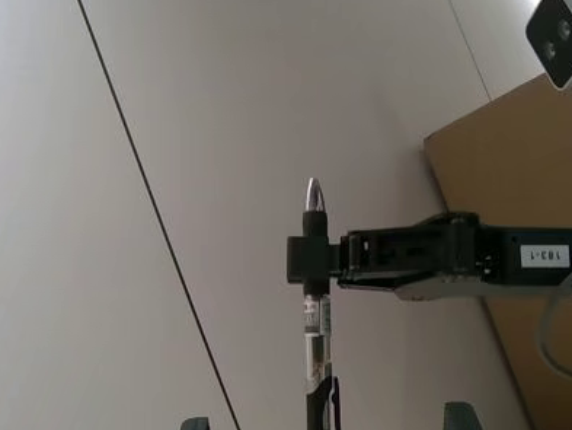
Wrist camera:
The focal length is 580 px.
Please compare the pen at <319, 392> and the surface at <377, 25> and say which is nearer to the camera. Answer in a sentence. Looking at the pen at <319, 392> and the surface at <377, 25>, the camera sits closer to the pen at <319, 392>.
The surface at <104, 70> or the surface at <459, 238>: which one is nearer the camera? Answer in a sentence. Between the surface at <104, 70> and the surface at <459, 238>, the lens is nearest to the surface at <459, 238>.
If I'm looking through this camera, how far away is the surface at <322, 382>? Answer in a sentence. The distance from the camera to the surface at <322, 382> is 0.248 meters.
